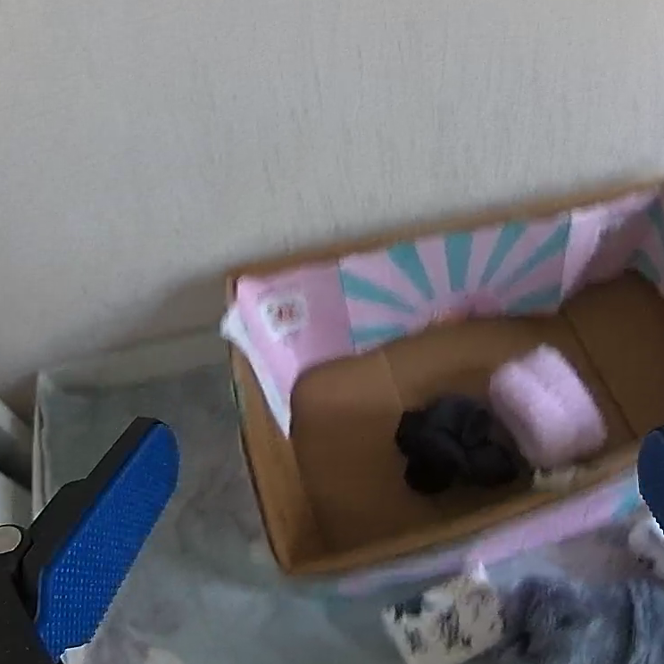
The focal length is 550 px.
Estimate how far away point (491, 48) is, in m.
0.262
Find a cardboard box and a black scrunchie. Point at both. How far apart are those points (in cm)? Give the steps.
Cardboard box: at (337, 502), depth ≈ 31.3 cm
Black scrunchie: at (452, 441), depth ≈ 30.9 cm
Difference across the image ≈ 7.9 cm
Depth difference = 31.3 - 30.9 = 0.4 cm
Straight-line distance = √(difference across the image² + depth difference²) = √(7.9² + 0.4²) = 7.9 cm
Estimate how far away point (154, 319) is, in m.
0.312
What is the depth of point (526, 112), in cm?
30.2
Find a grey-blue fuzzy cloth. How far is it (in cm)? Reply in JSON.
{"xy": [595, 662], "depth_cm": 22.0}
